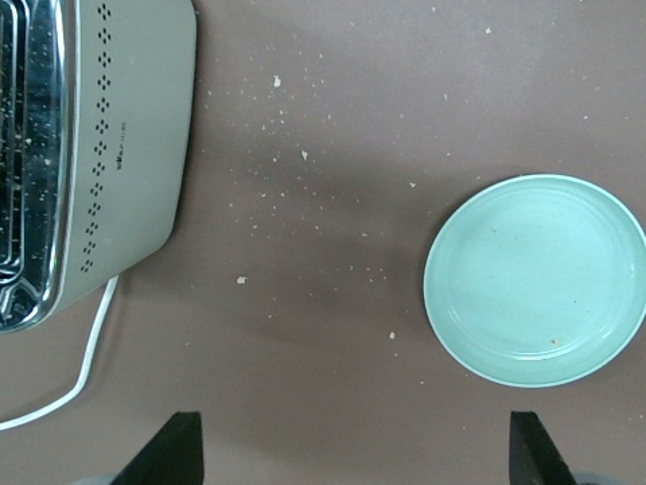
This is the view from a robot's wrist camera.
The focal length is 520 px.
Determine if the end effector, advanced 20 cm along its pointing direction, would still be short of the blue plate seen at (x=540, y=266). Reply YES or NO.
Answer:
YES
To get my fingers lined up with the blue plate seen at (x=540, y=266), which way and how far do I move sideways?
Answer:
Right by 14.4 cm
